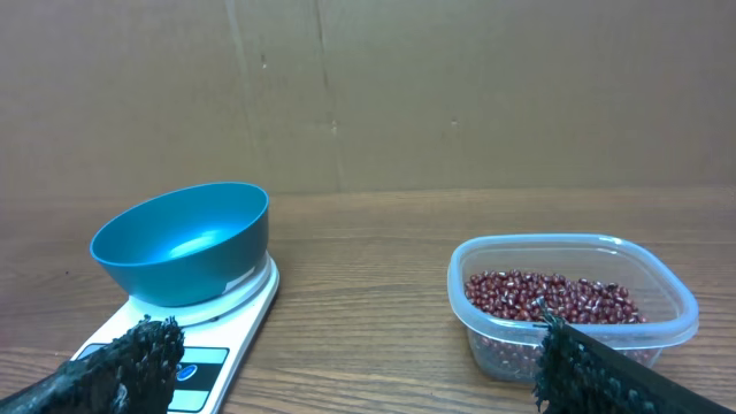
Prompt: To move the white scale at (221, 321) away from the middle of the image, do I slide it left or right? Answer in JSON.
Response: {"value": "left"}

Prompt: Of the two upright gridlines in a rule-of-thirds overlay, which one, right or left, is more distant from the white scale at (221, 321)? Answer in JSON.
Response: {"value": "right"}

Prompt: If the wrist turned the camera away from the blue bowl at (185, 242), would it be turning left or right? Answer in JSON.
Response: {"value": "right"}

